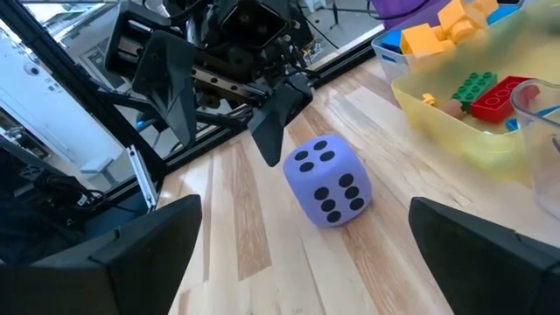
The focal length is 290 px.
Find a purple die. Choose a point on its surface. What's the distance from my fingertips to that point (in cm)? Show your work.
Where the fingertips would meet: pixel (308, 206), depth ≈ 10.9 cm
Purple die: pixel (325, 174), depth ≈ 29.3 cm
Ahead = object depth - fingertip depth = 29.3 - 10.9 = 18.4 cm
Right of the fingertips ≈ 3.6 cm
Down from the fingertips ≈ -0.2 cm
Distance = sqrt(ahead^2 + right^2 + down^2) = sqrt(18.4^2 + 3.6^2 + (-0.2)^2) = 18.7 cm
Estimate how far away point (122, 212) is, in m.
0.686
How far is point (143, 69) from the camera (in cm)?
21.0
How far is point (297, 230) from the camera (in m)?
0.359
